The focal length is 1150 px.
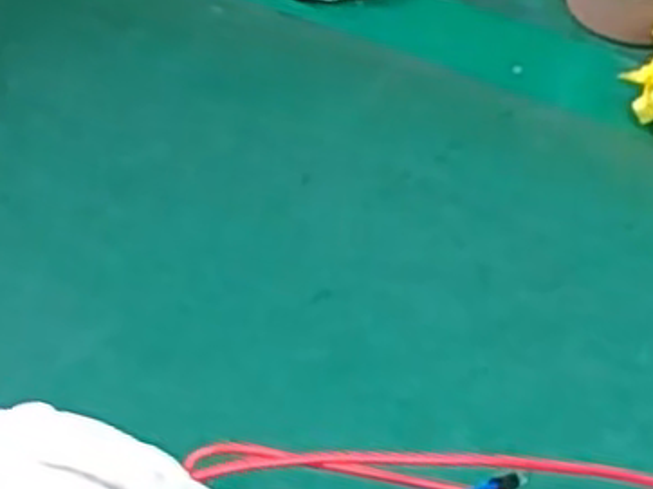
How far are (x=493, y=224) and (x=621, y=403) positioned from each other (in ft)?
0.410

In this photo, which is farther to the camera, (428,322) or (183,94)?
(183,94)

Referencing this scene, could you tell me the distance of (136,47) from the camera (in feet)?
2.312

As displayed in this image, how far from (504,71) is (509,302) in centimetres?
18.6

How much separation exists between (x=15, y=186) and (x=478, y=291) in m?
0.252

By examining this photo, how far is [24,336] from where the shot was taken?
54.7 centimetres

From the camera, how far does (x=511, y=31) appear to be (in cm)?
75.0

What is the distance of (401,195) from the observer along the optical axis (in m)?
0.637

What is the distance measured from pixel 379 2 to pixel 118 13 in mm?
172

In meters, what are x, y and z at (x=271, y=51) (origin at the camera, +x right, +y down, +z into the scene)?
(-0.034, -0.121, 0.715)

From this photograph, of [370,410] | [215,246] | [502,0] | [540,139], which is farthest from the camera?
[502,0]

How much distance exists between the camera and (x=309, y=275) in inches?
23.50

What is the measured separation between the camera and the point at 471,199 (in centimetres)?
64.1

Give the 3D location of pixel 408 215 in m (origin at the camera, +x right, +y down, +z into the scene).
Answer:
(0.044, -0.016, 0.628)

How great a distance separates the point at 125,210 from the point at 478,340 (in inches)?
7.83

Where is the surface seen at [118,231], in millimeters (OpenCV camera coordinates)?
(-110, -7, 606)

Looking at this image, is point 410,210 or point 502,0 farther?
point 502,0

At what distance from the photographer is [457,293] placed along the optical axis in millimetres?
593

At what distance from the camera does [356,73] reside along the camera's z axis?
0.704 m

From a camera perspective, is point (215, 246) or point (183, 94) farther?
point (183, 94)

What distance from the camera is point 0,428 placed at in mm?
398

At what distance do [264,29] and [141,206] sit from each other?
17.3 cm

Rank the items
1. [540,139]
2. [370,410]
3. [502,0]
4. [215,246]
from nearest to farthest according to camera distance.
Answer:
[370,410] → [215,246] → [540,139] → [502,0]
